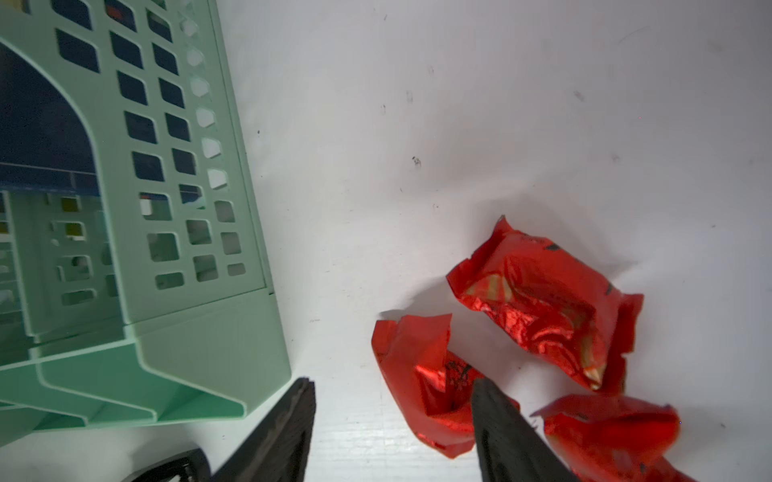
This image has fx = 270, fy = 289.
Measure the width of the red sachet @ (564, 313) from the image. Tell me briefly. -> 4.5 centimetres wide.
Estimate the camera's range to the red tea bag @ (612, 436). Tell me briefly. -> About 10.9 centimetres from the camera.
